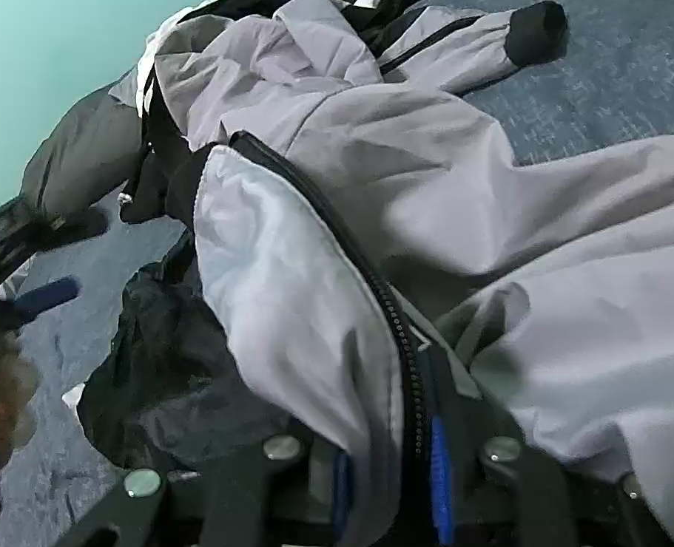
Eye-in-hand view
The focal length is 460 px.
**Question:** depth of the point at x=37, y=97
No need to be exact.
**Answer:** Roughly 1198 millimetres.

**Question:** Depth estimate for the point at x=26, y=459, please. No need to be exact.
**Answer:** I'd estimate 401 millimetres.

**Question:** Which one is closer up, the point at x=178, y=109 or the point at x=104, y=379?
**Answer:** The point at x=104, y=379 is nearer the lens.

